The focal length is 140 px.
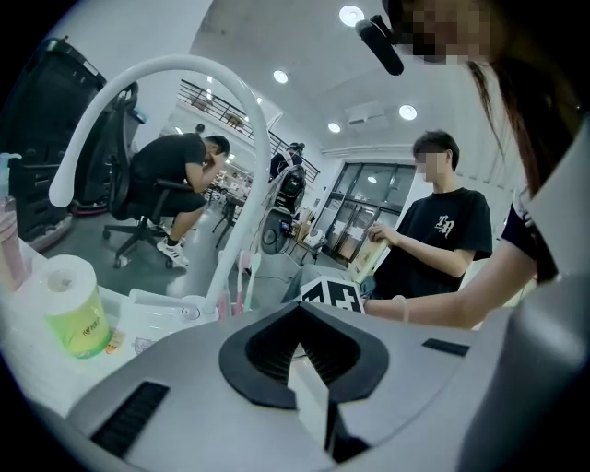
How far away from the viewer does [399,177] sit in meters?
4.14

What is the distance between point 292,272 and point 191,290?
4.849 feet

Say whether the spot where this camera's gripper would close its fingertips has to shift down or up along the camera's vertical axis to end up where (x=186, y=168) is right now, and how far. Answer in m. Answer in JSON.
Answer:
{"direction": "up", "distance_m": 0.466}

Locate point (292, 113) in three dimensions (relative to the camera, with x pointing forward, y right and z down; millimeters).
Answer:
(4770, -141, -5063)

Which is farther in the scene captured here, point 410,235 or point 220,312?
point 410,235

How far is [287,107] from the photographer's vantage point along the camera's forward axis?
447.8cm

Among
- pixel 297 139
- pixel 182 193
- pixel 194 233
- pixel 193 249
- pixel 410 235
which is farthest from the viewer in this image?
pixel 297 139

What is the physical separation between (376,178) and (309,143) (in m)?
3.45

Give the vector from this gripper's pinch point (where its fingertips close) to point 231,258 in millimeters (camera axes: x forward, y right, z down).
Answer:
(30, -76, -27)

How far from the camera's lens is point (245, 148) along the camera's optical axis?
4.55 meters

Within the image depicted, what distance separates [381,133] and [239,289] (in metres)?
6.09

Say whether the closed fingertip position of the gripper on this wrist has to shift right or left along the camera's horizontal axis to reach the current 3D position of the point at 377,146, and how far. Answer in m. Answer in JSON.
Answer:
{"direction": "right", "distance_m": 2.975}

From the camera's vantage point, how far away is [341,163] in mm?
5967

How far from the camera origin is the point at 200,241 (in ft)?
4.97

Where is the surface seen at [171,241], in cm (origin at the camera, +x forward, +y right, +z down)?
(79.3, -89.0, 5.7)

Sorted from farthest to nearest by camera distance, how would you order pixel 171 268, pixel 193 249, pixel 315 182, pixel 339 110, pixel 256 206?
1. pixel 315 182
2. pixel 339 110
3. pixel 193 249
4. pixel 171 268
5. pixel 256 206

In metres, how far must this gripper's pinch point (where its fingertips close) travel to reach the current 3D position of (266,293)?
1.32

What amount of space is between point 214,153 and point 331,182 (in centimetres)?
604.2

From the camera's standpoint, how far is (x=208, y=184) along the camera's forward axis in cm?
85.2

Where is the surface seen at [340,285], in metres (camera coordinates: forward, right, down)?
(0.181, 0.062, 0.071)

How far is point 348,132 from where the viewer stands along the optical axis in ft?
15.42

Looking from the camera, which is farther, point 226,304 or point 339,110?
point 339,110

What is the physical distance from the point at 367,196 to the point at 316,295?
18.708 ft

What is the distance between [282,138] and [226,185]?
3174 mm

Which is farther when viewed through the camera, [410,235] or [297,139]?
[297,139]

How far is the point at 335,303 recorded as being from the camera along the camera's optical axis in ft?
0.51

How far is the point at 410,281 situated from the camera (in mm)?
425
